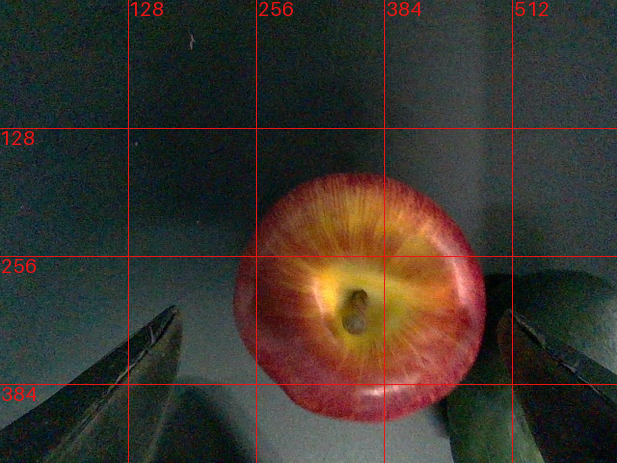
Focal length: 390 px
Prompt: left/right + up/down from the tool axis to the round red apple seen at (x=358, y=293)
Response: 0.5 cm right and 0.6 cm up

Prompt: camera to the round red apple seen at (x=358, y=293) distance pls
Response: 10.0 cm

